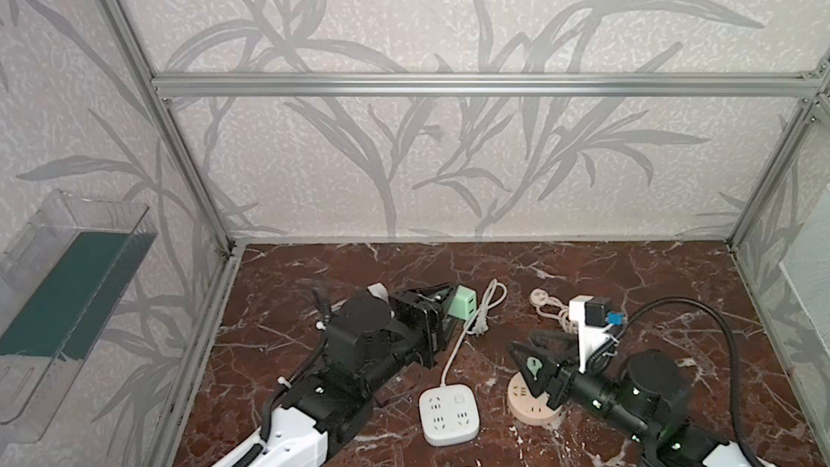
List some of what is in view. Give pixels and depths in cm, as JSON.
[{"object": "white square power strip", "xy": [450, 414], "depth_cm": 93.5}]
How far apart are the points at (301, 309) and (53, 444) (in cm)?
47.1
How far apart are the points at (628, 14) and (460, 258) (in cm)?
57.6
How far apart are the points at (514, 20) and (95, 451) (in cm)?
97.3
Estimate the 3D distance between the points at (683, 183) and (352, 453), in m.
0.884
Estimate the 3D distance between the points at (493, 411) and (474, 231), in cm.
47.1
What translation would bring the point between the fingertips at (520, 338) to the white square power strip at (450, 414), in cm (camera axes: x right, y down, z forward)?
-10.2, 14.8, 18.1
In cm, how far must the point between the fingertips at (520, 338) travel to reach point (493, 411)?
26.4
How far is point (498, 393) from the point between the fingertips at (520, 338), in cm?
27.0
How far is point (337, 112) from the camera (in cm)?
103.4
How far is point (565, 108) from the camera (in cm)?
103.7
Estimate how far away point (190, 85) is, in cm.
96.2
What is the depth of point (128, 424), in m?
0.925
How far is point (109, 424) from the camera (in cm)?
88.6
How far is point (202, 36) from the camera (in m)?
0.917
